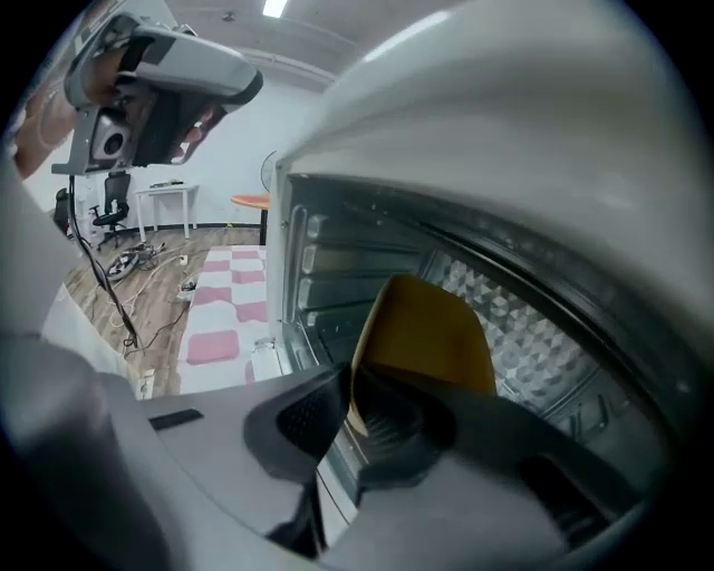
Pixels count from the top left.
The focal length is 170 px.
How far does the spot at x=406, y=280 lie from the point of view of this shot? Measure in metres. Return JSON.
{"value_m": 0.170}
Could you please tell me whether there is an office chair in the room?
Yes, there is a dark office chair in the background.
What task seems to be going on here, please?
Moving a yellow object into or out of an oven-like appliance
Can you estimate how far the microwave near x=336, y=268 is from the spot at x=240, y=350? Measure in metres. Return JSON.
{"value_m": 0.198}
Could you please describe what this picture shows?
A gripper holds a yellow object at the open front of a white oven-like appliance, with a room with a wooden floor and a pink and white checked surface in the background.
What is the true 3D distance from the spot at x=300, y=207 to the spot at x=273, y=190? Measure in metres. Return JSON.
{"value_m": 0.030}
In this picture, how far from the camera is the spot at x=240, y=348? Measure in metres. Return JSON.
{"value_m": 0.220}
